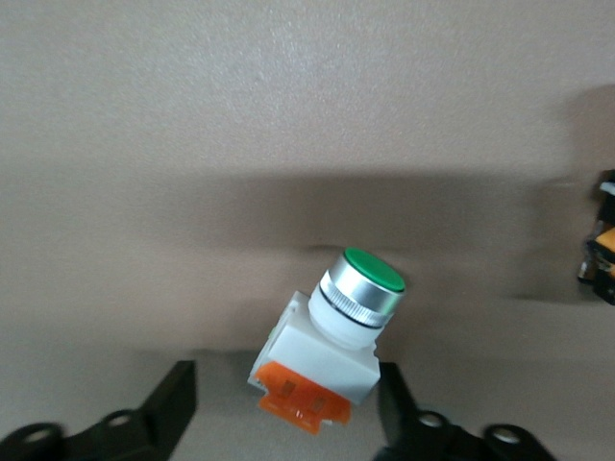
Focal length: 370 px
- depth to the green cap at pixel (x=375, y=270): 13 centimeters
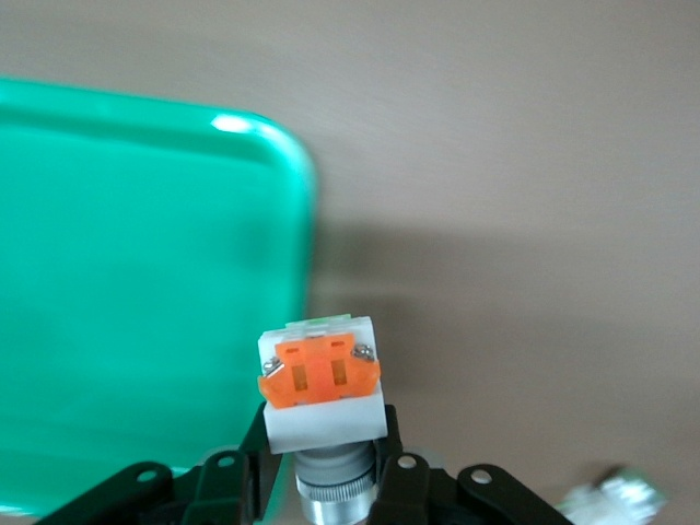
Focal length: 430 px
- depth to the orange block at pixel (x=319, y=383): 13 centimeters
